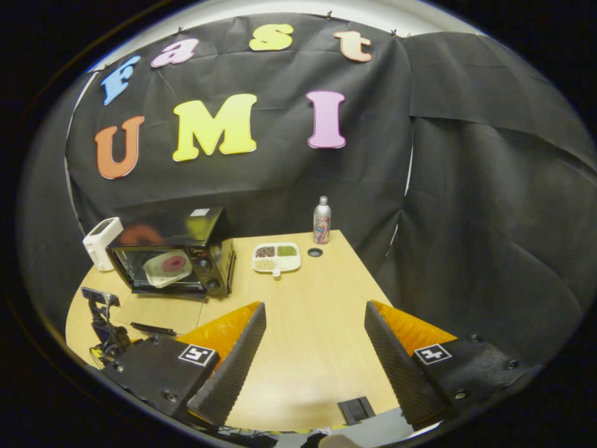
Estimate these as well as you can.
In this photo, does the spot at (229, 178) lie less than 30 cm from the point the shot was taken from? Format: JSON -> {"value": false}
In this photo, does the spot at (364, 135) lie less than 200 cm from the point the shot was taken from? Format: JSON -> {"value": true}
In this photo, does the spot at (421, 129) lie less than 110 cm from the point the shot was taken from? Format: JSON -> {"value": true}
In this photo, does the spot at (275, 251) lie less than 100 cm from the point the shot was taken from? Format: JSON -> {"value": true}
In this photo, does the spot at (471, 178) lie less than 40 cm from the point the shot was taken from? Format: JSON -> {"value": false}
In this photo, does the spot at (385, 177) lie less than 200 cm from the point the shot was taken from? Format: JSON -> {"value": true}
